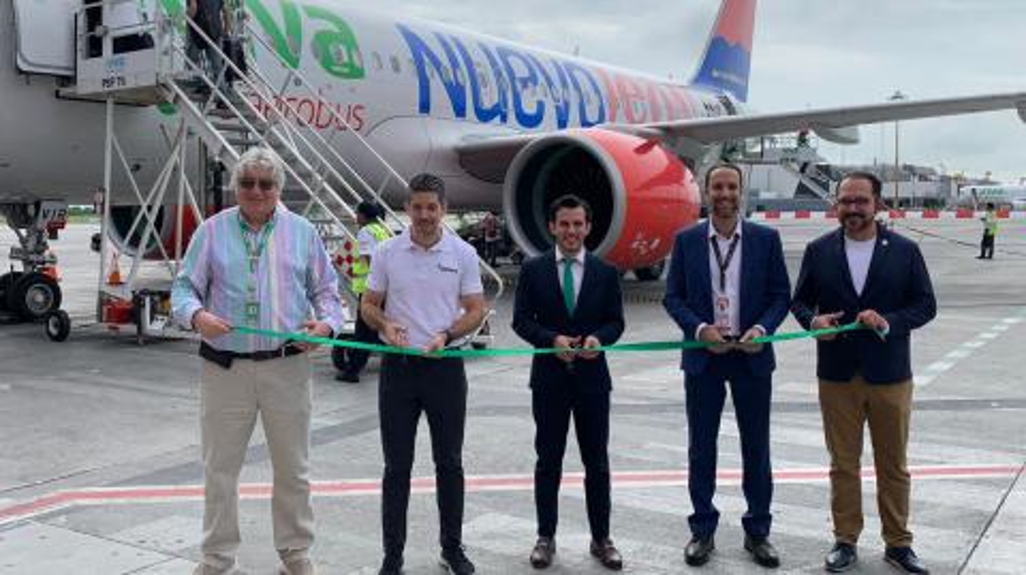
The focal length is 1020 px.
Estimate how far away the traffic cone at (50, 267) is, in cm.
1080.9
